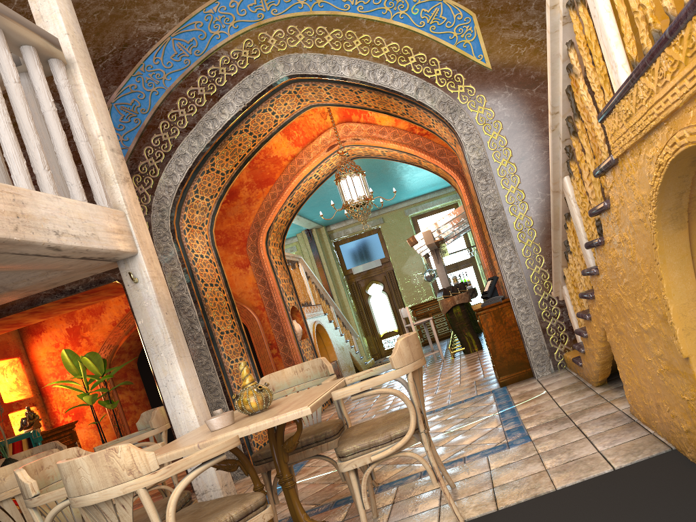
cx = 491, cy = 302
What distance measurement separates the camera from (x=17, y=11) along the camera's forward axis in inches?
266

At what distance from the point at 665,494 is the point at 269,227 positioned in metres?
8.93

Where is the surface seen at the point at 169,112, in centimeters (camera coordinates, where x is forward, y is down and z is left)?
(686, -225, 381)

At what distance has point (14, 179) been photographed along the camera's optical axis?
3.77 m

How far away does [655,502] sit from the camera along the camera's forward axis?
2.97 meters

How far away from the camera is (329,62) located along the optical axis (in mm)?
6869

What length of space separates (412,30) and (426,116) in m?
1.01

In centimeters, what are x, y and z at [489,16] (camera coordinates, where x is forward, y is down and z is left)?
(703, -347, 3)

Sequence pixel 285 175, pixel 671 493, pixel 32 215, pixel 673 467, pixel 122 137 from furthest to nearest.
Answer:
1. pixel 285 175
2. pixel 122 137
3. pixel 32 215
4. pixel 673 467
5. pixel 671 493

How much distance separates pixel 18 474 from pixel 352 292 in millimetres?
15091

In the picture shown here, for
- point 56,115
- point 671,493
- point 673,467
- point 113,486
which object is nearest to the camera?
point 113,486

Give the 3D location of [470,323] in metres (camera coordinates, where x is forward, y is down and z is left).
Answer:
(11.89, 0.44, 0.34)

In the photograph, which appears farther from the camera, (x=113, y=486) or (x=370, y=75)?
(x=370, y=75)

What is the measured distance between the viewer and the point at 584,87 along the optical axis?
11.3 ft

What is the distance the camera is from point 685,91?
1994mm

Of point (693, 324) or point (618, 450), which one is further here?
point (618, 450)

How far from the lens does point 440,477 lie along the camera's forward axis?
3532 millimetres

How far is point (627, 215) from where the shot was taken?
3.10m

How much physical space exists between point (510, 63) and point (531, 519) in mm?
5615

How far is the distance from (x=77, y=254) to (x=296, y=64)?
366cm

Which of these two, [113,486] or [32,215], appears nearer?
[113,486]

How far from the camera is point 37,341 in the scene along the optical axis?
9.96 metres

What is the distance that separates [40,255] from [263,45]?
404 cm
